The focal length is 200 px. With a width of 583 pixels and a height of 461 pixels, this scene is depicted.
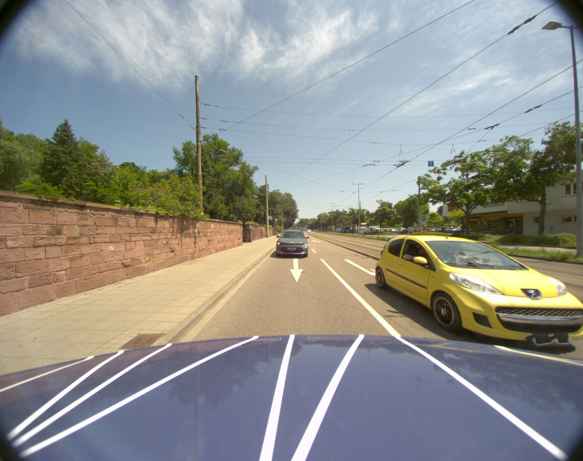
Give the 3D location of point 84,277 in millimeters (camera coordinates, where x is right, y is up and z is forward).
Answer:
(-4555, -984, 4476)

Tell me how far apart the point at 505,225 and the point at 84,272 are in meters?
44.1

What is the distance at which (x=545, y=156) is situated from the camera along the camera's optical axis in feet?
60.8

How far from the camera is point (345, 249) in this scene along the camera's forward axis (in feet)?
58.2

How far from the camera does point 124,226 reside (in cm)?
558

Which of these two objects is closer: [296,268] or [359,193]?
[296,268]

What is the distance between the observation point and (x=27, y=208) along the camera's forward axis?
3503 mm

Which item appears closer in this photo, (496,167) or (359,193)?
(496,167)

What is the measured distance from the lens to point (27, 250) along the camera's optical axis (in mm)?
3561

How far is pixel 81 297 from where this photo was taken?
4.41 meters

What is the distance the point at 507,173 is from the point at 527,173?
196cm

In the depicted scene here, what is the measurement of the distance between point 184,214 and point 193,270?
2.26m

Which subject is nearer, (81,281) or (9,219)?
(9,219)

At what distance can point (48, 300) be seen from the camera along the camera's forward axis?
3.86 m

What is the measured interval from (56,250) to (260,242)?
1976cm

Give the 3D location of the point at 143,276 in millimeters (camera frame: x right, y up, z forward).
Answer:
(-4537, -1342, 6239)

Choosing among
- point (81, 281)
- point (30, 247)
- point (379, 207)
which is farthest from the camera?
point (379, 207)

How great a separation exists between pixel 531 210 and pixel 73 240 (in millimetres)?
39332

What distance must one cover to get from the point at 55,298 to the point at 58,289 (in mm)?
158

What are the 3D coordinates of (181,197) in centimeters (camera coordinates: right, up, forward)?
(-444, 139, 822)

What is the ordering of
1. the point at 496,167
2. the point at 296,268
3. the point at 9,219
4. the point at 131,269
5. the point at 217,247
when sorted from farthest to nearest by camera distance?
the point at 496,167
the point at 217,247
the point at 296,268
the point at 131,269
the point at 9,219

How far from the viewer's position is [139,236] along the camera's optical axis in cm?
611

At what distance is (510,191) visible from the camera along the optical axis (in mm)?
19675
